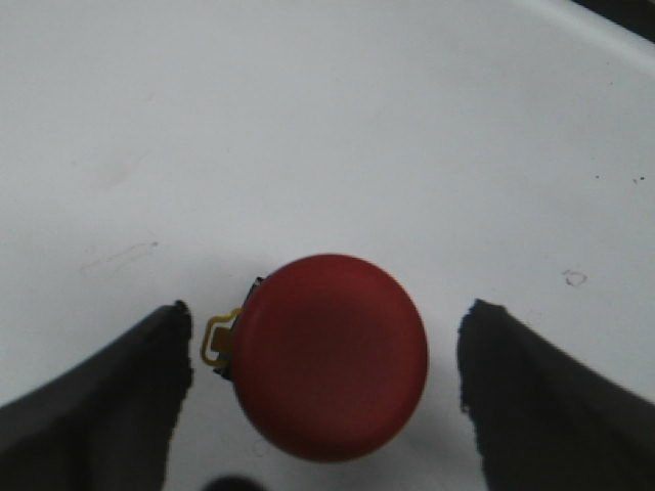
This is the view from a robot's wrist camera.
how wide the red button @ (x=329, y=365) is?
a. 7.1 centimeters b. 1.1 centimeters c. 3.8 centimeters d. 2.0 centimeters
c.
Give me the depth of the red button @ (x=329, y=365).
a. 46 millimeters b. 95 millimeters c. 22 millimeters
b.
